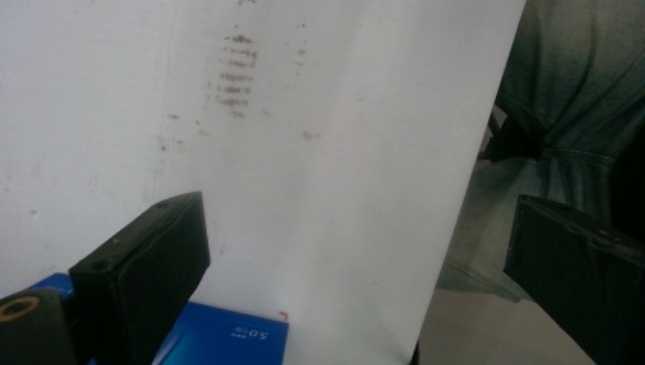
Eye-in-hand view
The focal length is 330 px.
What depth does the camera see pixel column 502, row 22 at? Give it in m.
0.294m
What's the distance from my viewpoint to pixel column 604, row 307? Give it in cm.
6.5cm
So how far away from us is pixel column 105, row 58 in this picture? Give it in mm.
297mm
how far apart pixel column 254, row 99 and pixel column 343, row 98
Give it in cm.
8.1cm
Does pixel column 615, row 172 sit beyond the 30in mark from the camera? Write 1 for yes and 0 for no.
0
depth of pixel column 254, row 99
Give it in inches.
12.0in
